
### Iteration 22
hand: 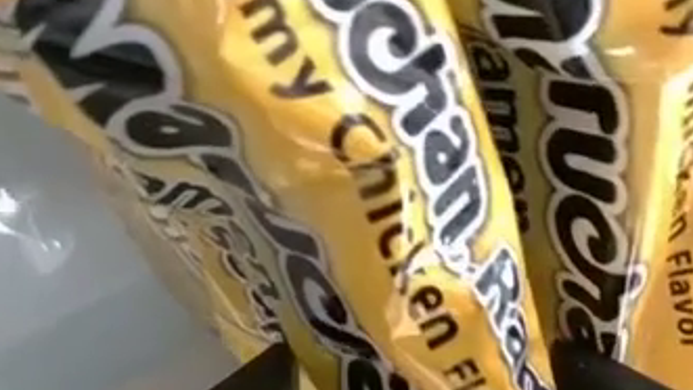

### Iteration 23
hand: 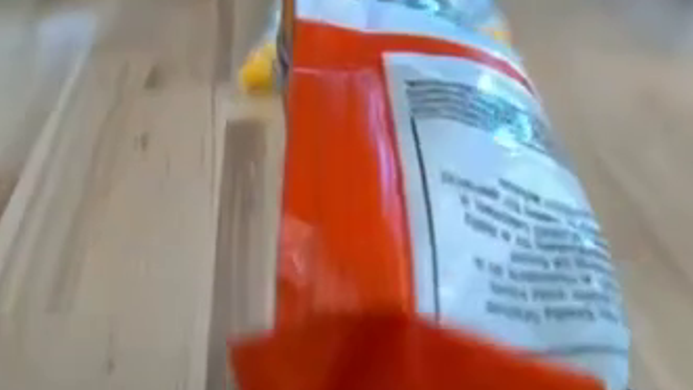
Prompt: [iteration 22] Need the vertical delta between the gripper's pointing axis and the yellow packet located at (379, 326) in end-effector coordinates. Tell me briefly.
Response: Target offset 21 millimetres up.

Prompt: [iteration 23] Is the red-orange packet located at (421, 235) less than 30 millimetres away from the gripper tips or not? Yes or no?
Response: No.

